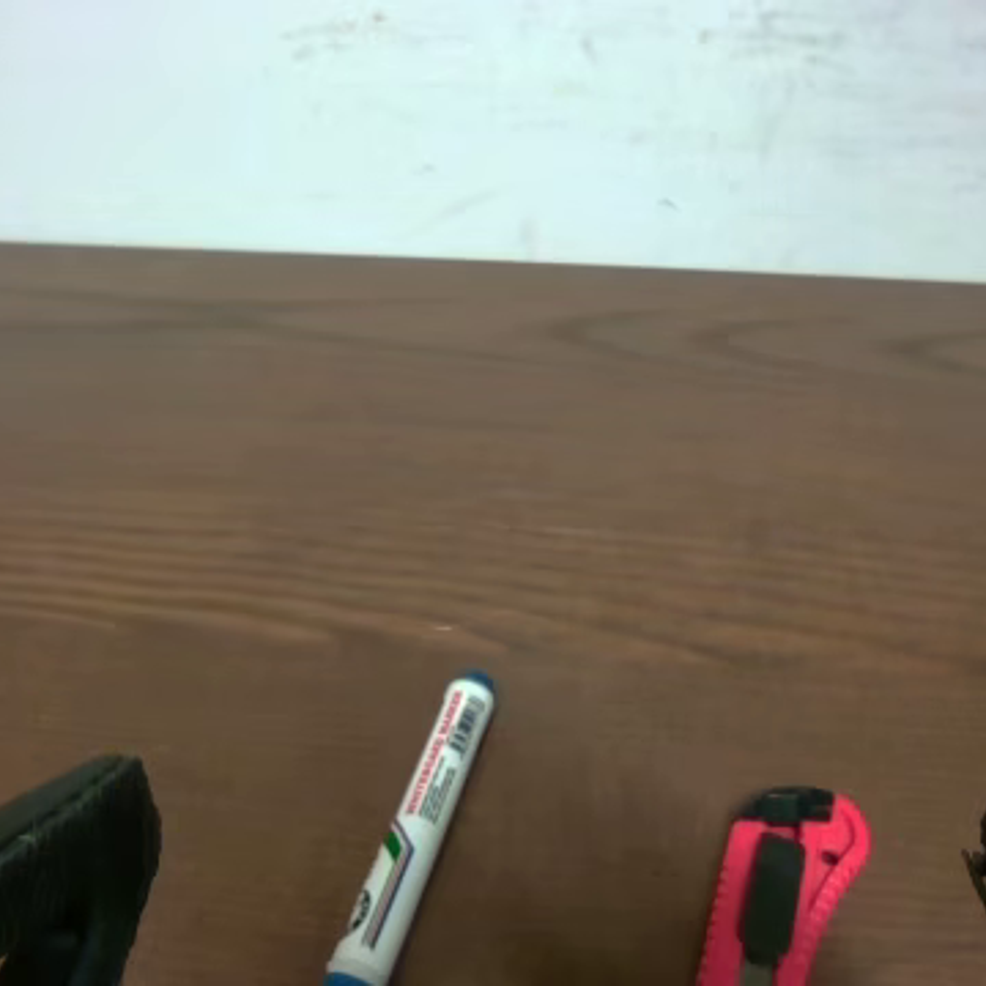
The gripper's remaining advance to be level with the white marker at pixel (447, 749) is 0.131 m.
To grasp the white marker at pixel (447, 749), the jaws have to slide left.
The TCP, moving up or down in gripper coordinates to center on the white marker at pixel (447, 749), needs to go 0.110 m down.
